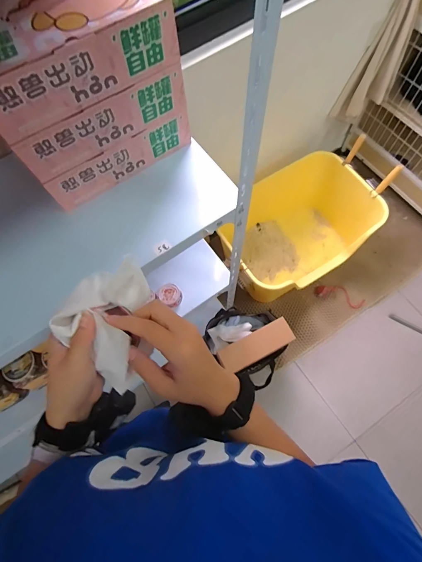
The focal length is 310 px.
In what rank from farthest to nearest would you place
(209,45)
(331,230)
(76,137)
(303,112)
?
(331,230) > (303,112) > (209,45) > (76,137)

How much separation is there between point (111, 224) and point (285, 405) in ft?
3.541

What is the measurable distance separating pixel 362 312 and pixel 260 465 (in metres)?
1.291

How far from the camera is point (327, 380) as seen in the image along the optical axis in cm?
131.2

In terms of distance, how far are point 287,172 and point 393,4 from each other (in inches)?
25.56

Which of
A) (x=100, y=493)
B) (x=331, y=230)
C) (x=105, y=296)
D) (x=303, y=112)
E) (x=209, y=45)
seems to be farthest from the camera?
(x=331, y=230)

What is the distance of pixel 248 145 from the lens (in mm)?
407

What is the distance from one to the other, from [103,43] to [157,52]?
0.261 feet

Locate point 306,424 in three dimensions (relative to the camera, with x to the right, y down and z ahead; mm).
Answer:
(397, 596, 1280)

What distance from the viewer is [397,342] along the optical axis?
1.351 metres

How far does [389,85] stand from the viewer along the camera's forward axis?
45.96 inches

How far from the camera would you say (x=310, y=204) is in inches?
59.31

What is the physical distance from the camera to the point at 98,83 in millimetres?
422

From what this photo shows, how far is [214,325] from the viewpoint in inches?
46.71

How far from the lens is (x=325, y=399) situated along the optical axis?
1281 millimetres

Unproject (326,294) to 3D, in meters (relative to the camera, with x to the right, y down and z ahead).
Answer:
(0.524, 0.063, 1.400)

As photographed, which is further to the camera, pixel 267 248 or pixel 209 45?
pixel 267 248

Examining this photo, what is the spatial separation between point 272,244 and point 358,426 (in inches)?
33.31

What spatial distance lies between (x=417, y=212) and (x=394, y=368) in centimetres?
73.7

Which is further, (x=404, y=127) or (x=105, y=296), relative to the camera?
(x=404, y=127)

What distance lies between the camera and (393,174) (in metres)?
1.157

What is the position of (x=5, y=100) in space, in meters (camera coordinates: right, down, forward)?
(-0.249, -0.218, 0.373)

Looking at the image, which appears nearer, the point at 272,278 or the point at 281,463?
the point at 281,463
